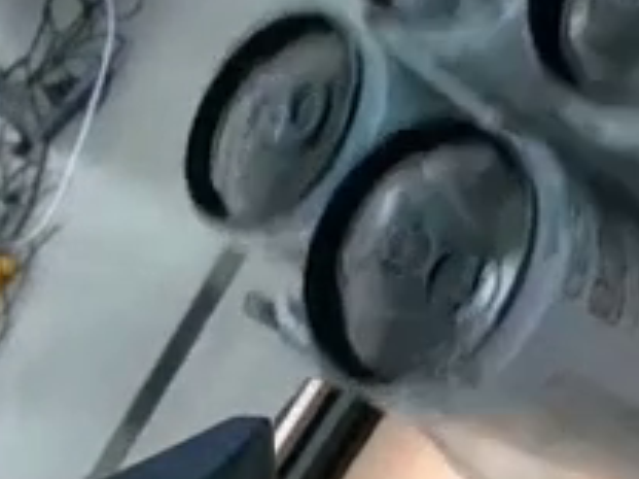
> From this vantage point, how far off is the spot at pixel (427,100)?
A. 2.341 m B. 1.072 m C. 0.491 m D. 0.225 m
D.
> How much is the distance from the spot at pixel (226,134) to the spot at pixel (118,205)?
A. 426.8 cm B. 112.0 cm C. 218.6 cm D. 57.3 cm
C.
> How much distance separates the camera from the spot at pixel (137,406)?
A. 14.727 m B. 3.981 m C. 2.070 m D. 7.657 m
C.
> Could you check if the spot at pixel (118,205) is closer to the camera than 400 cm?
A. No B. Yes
B.
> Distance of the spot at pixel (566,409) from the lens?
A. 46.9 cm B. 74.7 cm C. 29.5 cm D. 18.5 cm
D.
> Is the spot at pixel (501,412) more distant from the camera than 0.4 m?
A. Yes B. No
B.
